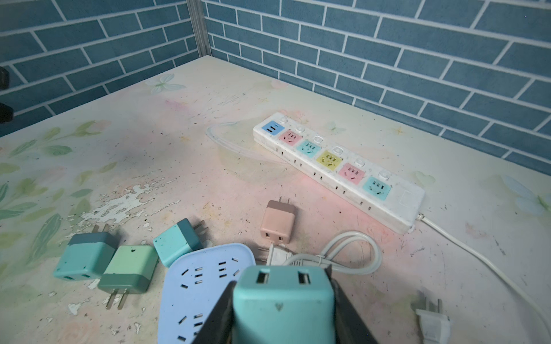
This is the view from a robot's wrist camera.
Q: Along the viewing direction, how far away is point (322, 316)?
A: 2.8 inches from the camera.
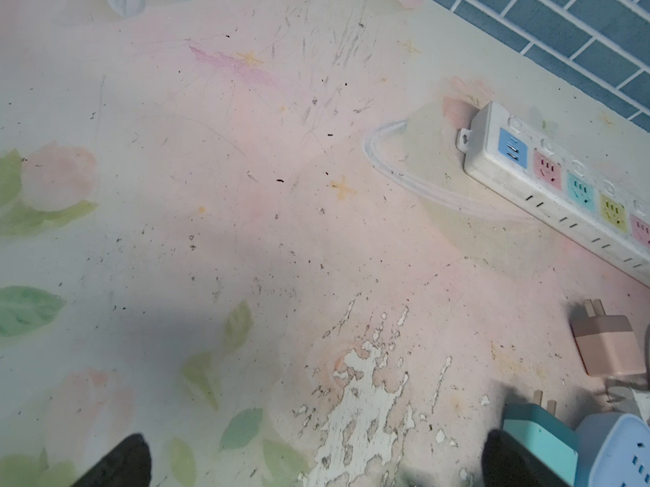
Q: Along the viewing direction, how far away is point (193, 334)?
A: 7.8 inches from the camera.
